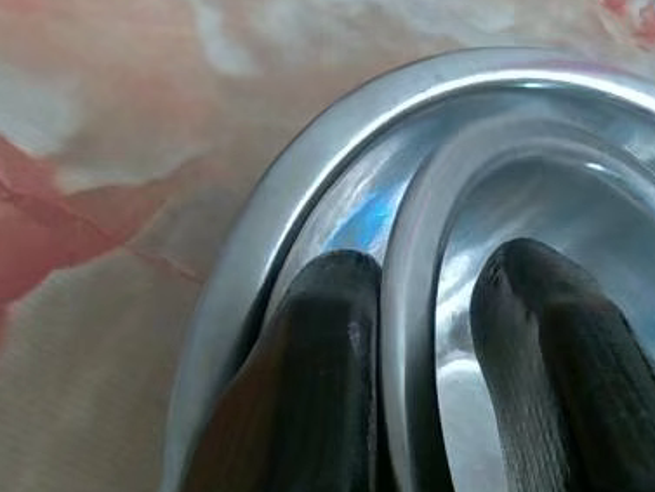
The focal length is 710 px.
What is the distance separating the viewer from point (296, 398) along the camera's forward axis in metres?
0.067

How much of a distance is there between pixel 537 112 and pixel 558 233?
28 mm

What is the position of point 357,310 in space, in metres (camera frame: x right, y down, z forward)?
(0.003, 0.007, 0.080)

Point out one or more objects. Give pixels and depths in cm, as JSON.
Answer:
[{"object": "inner bowl", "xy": [654, 315], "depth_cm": 15.8}]

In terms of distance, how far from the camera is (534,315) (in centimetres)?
7.9

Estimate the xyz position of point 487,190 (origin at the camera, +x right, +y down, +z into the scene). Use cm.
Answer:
(3.0, -1.0, 12.9)

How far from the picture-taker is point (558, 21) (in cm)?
23.2

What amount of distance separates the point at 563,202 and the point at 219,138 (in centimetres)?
7.7

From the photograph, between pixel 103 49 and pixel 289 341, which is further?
pixel 103 49

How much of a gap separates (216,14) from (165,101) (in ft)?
0.103

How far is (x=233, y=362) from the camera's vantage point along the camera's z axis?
0.111 m

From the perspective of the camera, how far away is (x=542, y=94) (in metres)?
0.142

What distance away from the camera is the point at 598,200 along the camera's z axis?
14.8cm

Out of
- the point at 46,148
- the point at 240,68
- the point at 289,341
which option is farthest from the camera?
the point at 240,68

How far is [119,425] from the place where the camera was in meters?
0.125

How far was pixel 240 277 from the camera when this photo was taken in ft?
0.388

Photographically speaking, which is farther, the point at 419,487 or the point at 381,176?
the point at 381,176

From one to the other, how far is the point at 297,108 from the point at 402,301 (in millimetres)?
93
